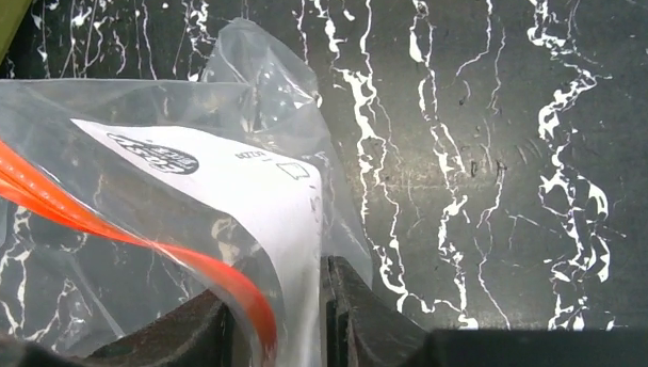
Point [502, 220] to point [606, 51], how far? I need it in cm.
approximately 16.3 cm

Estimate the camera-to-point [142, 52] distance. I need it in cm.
approximately 41.8 cm

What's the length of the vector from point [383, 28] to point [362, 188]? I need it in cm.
approximately 13.9 cm

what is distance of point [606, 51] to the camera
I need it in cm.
approximately 39.0 cm

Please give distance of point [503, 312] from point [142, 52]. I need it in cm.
approximately 38.4 cm

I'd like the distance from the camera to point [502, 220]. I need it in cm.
approximately 38.1 cm

